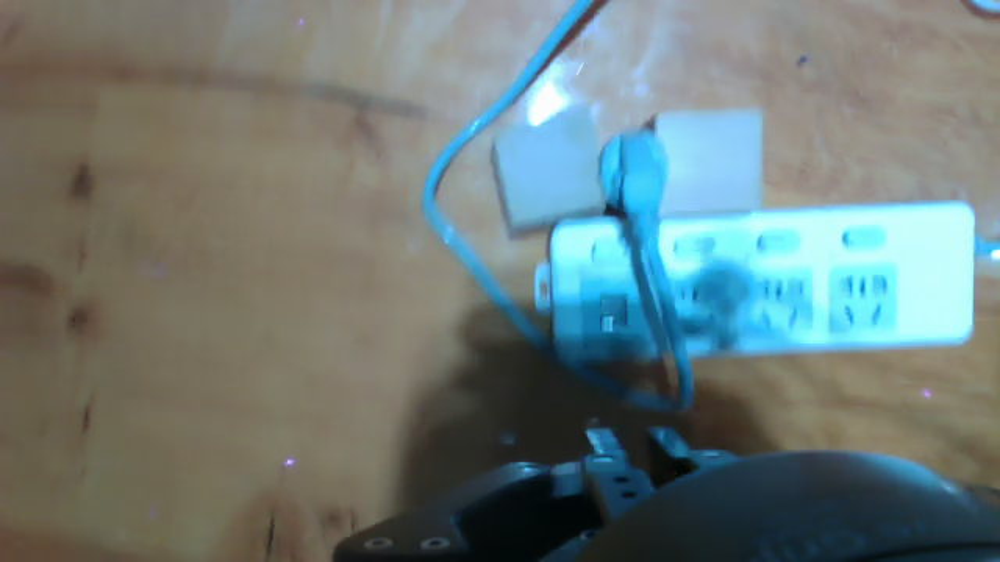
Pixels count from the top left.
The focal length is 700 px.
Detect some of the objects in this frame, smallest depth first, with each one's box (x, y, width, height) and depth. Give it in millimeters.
- wooden block: [655, 109, 107, 106], 338 mm
- wooden block: [494, 106, 111, 127], 341 mm
- white power strip: [534, 201, 441, 160], 359 mm

